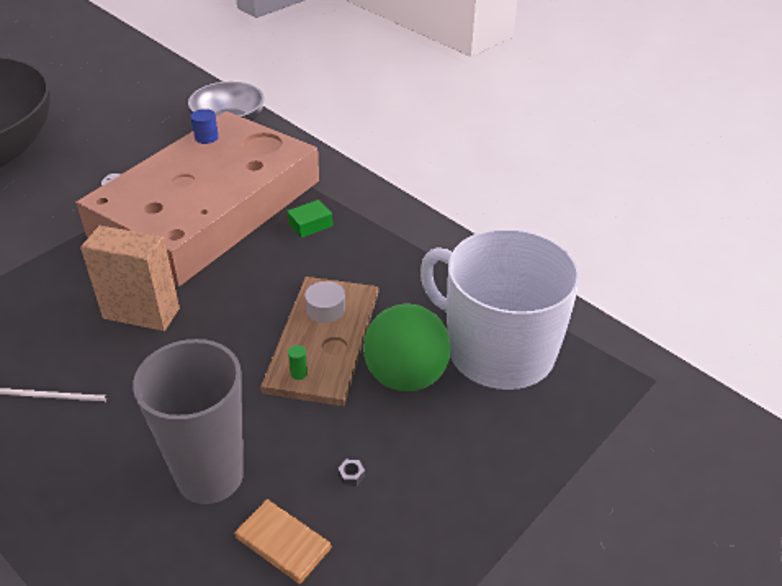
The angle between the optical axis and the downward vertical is 48 degrees.
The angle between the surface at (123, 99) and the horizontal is 0 degrees.
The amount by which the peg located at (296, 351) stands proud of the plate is 25 mm.
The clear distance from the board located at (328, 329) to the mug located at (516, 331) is 48 mm.
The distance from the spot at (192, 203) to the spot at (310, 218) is 110 mm.
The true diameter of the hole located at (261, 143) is 41 mm.
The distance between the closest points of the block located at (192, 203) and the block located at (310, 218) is 20 mm.
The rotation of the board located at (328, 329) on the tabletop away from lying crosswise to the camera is 79 degrees.
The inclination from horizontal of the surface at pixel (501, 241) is 89 degrees.
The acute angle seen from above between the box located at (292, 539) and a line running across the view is 36 degrees.
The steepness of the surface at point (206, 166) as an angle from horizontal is 0 degrees.
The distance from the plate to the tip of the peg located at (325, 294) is 17 mm.
